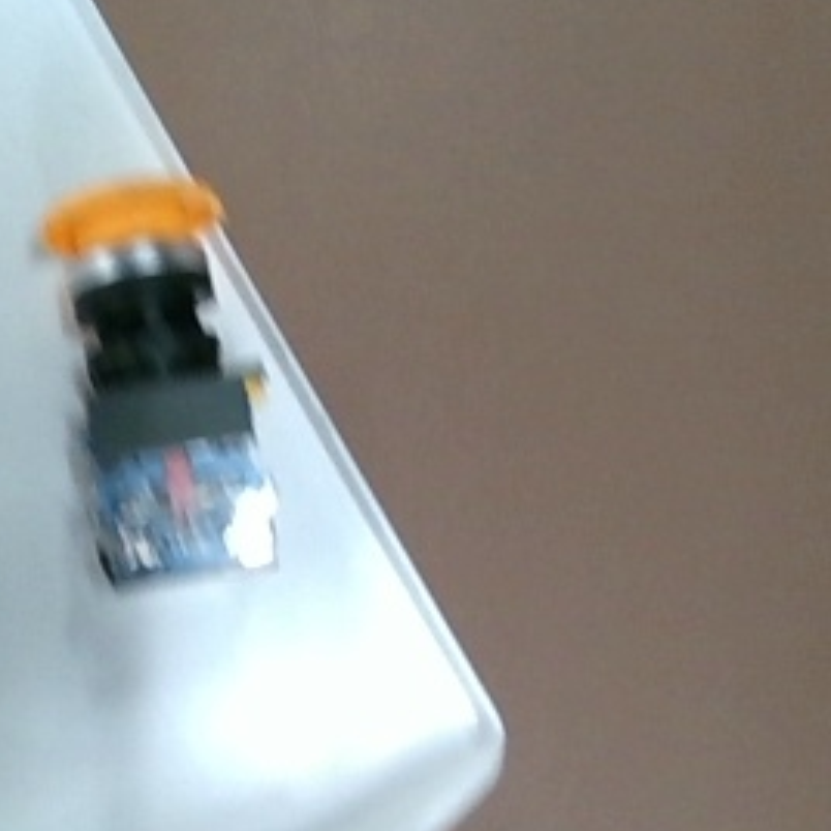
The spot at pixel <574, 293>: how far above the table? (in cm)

0.0

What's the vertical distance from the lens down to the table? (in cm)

42.8

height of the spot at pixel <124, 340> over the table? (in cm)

17.3

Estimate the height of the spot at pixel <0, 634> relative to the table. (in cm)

13.5

